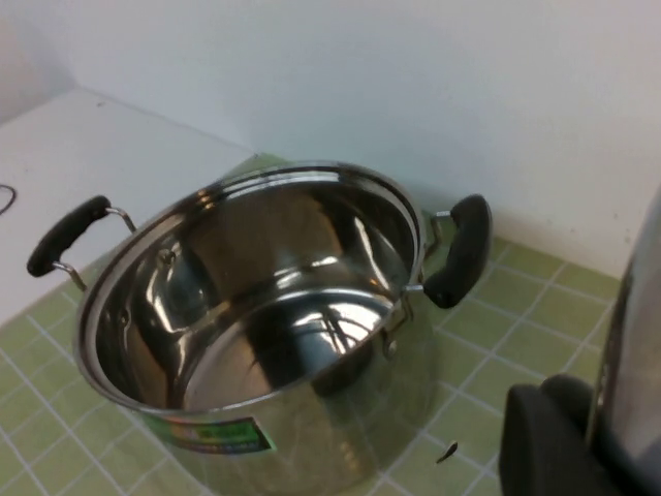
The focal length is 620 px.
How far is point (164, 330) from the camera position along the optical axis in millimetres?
477

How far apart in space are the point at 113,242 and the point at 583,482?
26.28 inches

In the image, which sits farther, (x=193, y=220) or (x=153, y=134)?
(x=153, y=134)

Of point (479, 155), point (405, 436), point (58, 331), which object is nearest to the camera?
point (405, 436)

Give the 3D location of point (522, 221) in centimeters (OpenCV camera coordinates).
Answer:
(16.2, -3.4, 52.7)

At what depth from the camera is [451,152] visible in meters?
0.537

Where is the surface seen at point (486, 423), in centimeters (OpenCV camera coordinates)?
(10.3, 10.6, 41.2)

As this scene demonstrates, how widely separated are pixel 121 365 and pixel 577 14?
14.10 inches

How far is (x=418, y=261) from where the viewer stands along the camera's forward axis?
14.18 inches

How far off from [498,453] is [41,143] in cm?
87.3

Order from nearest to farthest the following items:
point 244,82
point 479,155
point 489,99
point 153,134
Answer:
1. point 489,99
2. point 479,155
3. point 244,82
4. point 153,134

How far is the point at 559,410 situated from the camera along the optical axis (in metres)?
0.102

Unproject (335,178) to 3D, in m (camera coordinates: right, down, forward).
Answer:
(0.005, -0.061, 0.459)

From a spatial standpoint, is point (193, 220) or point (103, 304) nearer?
point (103, 304)

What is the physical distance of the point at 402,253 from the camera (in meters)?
0.429

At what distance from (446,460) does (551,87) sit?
0.253 meters

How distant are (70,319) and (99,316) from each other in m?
0.222

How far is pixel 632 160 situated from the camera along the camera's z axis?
16.17 inches

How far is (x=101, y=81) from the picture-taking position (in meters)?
1.042

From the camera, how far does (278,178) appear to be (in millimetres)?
480

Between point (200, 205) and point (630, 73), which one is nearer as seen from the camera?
point (630, 73)

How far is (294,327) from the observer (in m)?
0.513

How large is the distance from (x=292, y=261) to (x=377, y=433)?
0.177 metres
